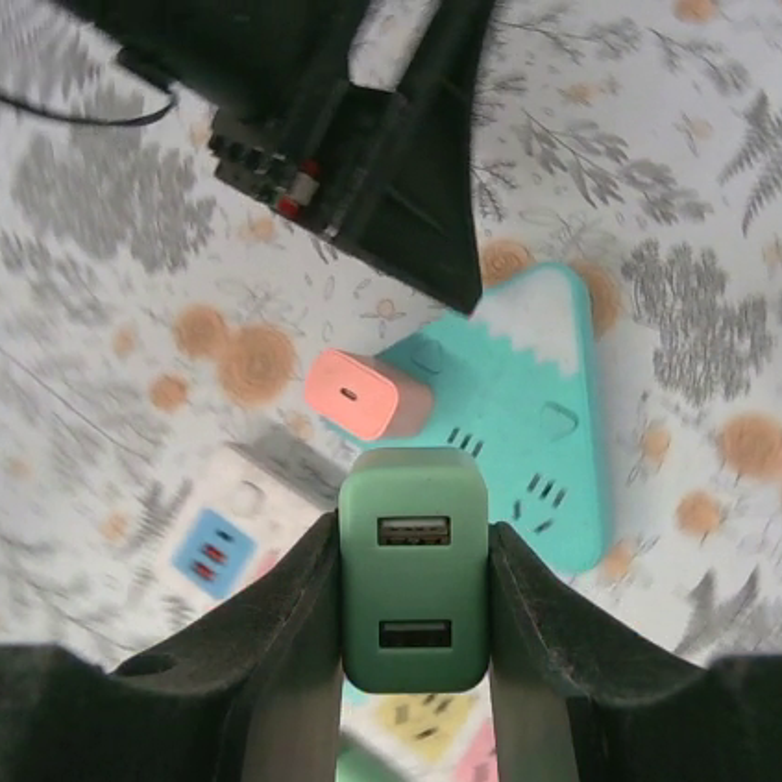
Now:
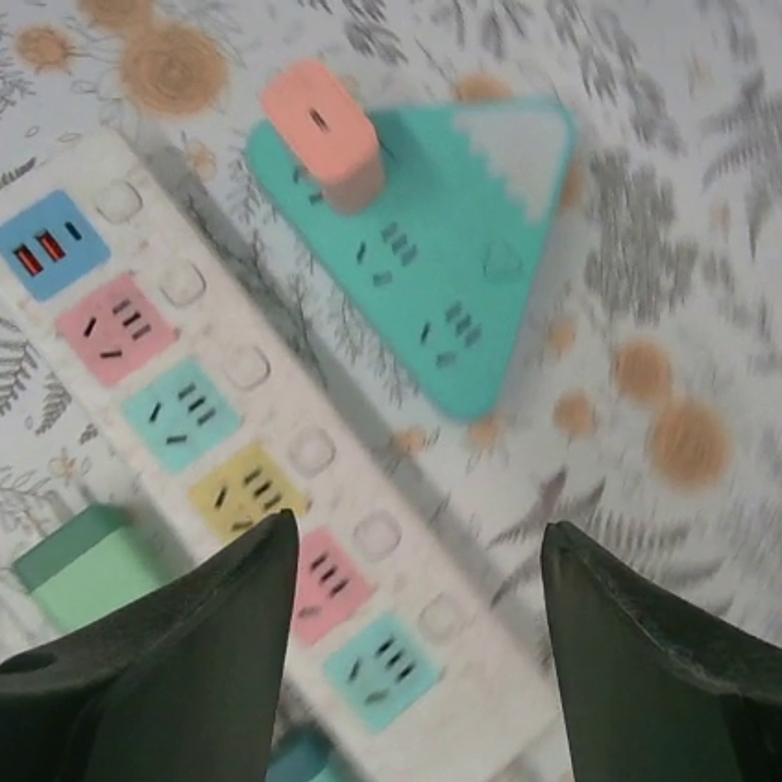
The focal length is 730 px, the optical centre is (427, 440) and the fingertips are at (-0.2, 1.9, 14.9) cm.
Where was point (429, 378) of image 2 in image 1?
[538, 546]
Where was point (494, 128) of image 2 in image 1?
[505, 309]
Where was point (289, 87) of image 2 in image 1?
[319, 380]
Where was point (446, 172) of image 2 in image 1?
[480, 365]
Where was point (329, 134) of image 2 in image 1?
[359, 401]
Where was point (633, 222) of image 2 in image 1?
[685, 304]
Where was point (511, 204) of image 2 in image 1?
[544, 367]
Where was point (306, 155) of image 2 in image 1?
[349, 425]
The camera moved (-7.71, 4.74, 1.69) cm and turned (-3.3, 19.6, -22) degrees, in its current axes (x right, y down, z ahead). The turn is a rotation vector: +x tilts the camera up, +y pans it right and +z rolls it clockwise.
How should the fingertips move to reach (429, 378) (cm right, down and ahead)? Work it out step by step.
Same point in image 1: (538, 546)
Lens distortion: small
Without the rotation = (538, 546) rotated by (3.3, -19.6, 22) degrees = (251, 491)
Disparity in x = 251 − 429 = -178 px
Pixels from centre = 251 − 427 = -176 px
Depth = (focal length × move right − pixels from centre × move ahead) / disparity = (730 × (-7.71) − (-176) × 1.69) / (-178) = (-5628.3 − (-297.44)) / (-178) = -5330.86 / (-178) = 29.9 cm
Right of the camera = (x − centre x) × depth / focal length = (429 − 427) × 29.9 / 730 = 0.1 cm
Down from the camera = (y − centre y) × depth / focal length = (378 − 440) × 29.9 / 730 = -2.5 cm
From the fingertips = (right, down, depth) − fingertips = (0.1, -2.5, 29.9) − (-0.2, 1.9, 14.9) = (0.3, -4.4, 15.0) cm
Would closing now pinch that exact spot? no
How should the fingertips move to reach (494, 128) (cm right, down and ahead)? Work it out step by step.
Same point in image 1: (505, 309)
Lens distortion: small
Without the rotation = (505, 309) rotated by (3.3, -19.6, 22) degrees = (311, 256)
Disparity in x = 311 − 494 = -183 px
Pixels from centre = 311 − 427 = -116 px
Depth = (focal length × move right − pixels from centre × move ahead) / disparity = (730 × (-7.71) − (-116) × 1.69) / (-183) = (-5628.3 − (-196.04)) / (-183) = -5432.26 / (-183) = 29.7 cm
Right of the camera = (x − centre x) × depth / focal length = (494 − 427) × 29.7 / 730 = 2.7 cm
Down from the camera = (y − centre y) × depth / focal length = (128 − 440) × 29.7 / 730 = -12.7 cm
From the fingertips = (right, down, depth) − fingertips = (2.7, -12.7, 29.7) − (-0.2, 1.9, 14.9) = (2.9, -14.6, 14.8) cm
Would closing now pinch that exact spot? no
